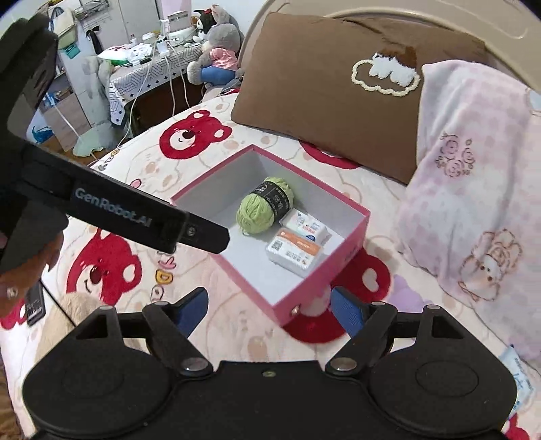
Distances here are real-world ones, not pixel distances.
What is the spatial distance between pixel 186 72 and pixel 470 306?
1.46 metres

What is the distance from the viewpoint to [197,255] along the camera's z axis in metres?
0.49

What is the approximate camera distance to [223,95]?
0.87 m

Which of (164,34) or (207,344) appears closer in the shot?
(207,344)

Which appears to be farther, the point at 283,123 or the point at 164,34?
the point at 164,34

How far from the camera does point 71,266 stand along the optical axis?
0.49 m

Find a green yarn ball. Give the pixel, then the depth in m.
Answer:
(260, 212), 0.442 m

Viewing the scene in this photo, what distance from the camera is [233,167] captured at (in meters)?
0.50

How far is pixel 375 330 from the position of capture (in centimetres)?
7.2

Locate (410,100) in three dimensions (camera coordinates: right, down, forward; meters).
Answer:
(0.261, -0.248, 0.363)

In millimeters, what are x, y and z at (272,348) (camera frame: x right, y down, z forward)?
(5, 178, 367)

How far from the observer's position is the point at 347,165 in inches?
21.87

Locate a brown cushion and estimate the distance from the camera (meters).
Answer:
[338, 88], 0.469 meters

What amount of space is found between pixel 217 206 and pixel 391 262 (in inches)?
14.44

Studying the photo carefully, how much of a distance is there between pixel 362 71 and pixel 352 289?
0.43m

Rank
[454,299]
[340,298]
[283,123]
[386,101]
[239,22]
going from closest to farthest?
[340,298] < [454,299] < [386,101] < [283,123] < [239,22]

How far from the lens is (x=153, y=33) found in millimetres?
1066

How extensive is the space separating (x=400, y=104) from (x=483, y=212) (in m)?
0.25

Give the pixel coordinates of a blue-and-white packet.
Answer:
[519, 369]

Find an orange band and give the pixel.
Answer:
(302, 241)

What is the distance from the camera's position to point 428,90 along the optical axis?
30.8cm

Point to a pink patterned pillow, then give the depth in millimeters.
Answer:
[480, 190], 281 millimeters

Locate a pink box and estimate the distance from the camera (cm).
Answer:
(305, 292), 34.7 cm
